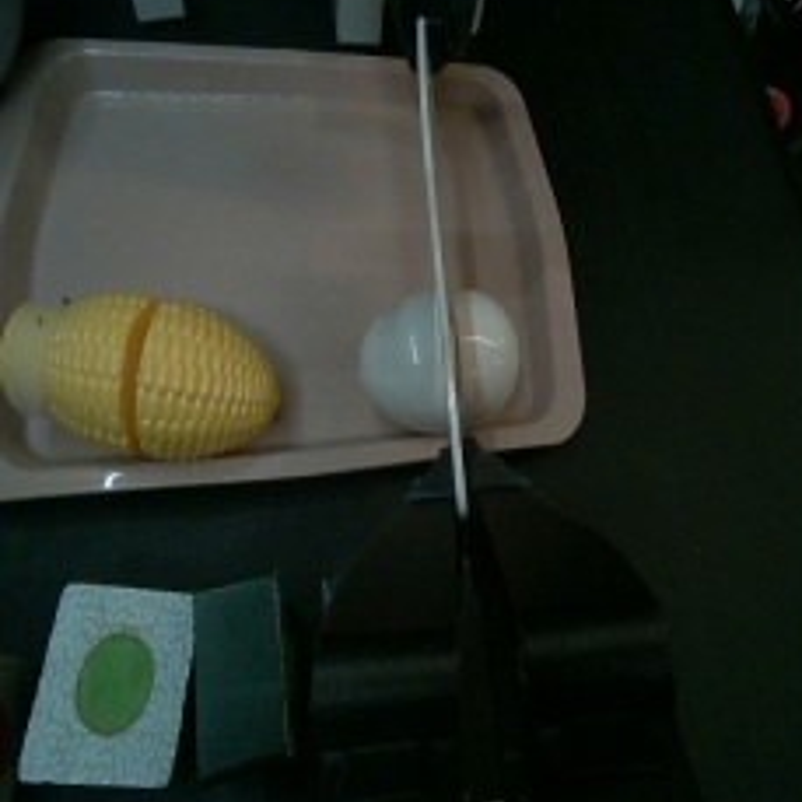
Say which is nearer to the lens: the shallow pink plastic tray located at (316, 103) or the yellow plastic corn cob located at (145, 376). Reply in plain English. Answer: Going with the yellow plastic corn cob.
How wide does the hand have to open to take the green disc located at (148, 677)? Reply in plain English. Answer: 15 mm
